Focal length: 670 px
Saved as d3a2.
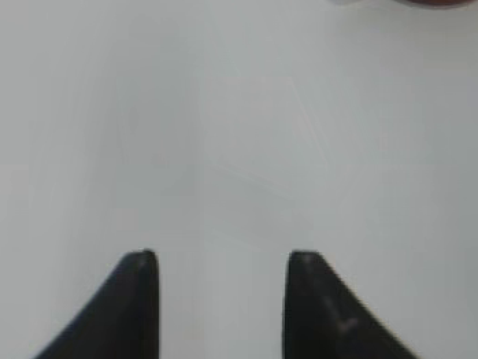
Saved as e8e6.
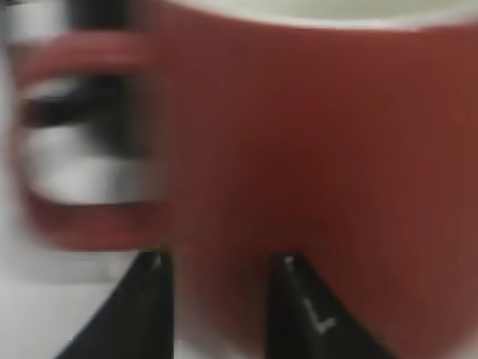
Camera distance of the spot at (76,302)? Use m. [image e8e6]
0.171
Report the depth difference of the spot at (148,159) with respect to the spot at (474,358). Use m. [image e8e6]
0.057
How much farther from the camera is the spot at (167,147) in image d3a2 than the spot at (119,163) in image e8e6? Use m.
0.148
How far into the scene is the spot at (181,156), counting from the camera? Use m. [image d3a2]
0.366
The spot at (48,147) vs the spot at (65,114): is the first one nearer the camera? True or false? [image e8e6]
False
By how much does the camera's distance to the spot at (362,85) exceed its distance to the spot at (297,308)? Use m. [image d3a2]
0.296
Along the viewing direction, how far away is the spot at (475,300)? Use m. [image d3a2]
0.318
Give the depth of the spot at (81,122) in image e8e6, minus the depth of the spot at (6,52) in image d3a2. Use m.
-0.192
